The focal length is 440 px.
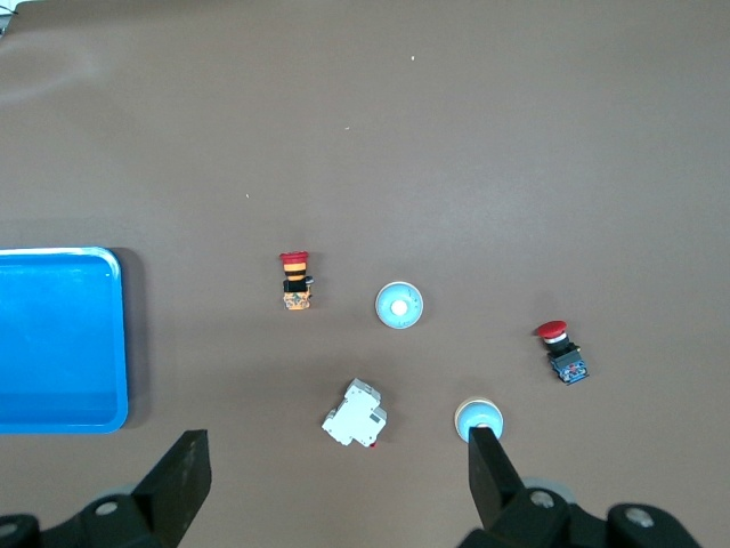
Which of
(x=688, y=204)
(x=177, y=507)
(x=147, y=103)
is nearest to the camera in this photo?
(x=177, y=507)

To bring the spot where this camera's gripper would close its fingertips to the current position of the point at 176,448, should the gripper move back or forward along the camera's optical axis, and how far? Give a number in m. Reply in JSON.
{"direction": "back", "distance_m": 0.030}

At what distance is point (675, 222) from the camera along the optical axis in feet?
1.894

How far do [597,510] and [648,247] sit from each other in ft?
1.210

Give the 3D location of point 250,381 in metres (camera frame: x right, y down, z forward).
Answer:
(-0.167, 0.152, 0.631)

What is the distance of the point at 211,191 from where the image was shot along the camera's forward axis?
0.621m

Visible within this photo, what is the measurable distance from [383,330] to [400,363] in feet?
0.171

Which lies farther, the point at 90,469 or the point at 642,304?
the point at 90,469

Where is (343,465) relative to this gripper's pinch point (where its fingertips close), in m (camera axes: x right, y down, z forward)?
(-0.023, 0.210, 0.465)

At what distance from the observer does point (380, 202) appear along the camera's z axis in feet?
1.986

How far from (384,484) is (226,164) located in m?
0.504

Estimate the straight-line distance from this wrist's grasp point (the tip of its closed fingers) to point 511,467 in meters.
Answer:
0.067

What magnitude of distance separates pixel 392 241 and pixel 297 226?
135mm

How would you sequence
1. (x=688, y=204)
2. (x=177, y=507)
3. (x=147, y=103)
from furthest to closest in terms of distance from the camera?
(x=147, y=103) > (x=688, y=204) > (x=177, y=507)

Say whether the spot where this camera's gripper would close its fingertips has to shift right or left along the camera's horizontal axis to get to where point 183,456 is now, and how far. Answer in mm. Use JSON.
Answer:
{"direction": "left", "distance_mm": 43}

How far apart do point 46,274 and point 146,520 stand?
2.224ft

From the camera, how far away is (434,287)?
0.607m

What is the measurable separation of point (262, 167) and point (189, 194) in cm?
11.2

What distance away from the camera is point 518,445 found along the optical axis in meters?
0.609

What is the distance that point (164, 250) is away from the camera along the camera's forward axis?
0.630m

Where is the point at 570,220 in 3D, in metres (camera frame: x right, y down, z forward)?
(0.272, -0.074, 0.588)

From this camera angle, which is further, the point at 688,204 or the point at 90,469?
the point at 90,469

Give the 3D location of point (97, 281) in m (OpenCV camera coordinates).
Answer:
(-0.392, 0.008, 0.636)

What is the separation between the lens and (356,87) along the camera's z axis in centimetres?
59.9

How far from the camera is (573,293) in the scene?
1.944 ft

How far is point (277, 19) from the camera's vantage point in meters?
0.601
